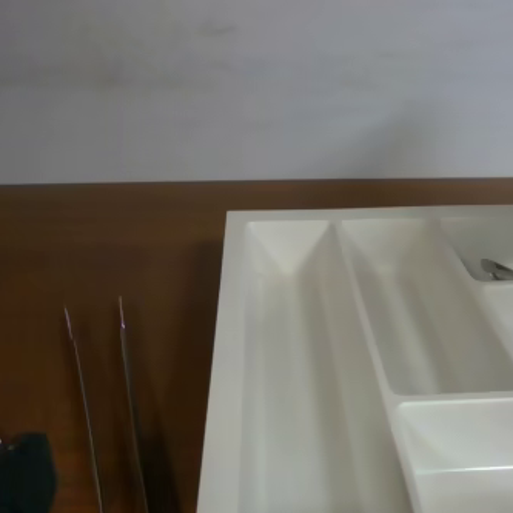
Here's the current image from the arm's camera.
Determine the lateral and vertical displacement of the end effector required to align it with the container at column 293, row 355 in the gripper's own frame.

1 mm to the left / 133 mm down

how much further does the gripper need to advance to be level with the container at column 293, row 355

225 mm

